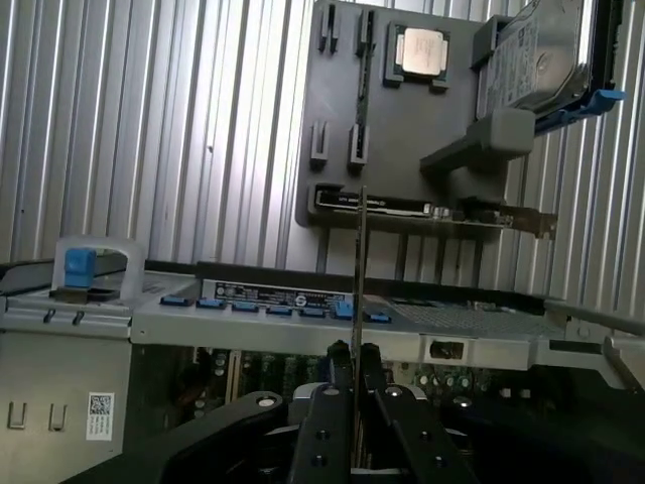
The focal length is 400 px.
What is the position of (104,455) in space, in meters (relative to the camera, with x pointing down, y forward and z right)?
(0.111, 0.209, -0.116)

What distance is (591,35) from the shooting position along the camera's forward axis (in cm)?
24.7

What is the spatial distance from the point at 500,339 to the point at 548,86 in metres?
0.18

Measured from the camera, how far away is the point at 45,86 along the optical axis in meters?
0.36

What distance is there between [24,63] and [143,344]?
307 mm

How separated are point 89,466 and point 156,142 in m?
0.27

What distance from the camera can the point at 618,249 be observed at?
419 millimetres

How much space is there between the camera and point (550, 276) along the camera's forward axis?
41.1cm

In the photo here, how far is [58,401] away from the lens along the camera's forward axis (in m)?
0.21

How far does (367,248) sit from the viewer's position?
0.39m

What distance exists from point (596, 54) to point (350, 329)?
0.757 ft

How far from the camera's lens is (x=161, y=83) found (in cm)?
36.8

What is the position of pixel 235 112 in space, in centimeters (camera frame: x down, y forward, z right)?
(-12.7, 37.6, -8.2)

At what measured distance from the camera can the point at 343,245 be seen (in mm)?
388

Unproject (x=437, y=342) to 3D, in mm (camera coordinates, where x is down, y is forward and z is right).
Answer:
(54, 224, 66)

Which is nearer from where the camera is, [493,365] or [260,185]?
[493,365]

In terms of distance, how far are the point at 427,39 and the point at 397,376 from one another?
0.32m

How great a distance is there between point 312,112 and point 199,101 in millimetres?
108

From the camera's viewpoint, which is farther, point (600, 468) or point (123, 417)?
point (123, 417)

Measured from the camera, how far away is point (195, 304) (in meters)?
0.24

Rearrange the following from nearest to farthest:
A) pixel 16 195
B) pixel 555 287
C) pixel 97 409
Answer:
pixel 97 409 → pixel 16 195 → pixel 555 287

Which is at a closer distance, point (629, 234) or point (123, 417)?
point (123, 417)

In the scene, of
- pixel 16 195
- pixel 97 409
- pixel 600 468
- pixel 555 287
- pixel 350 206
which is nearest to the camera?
pixel 600 468
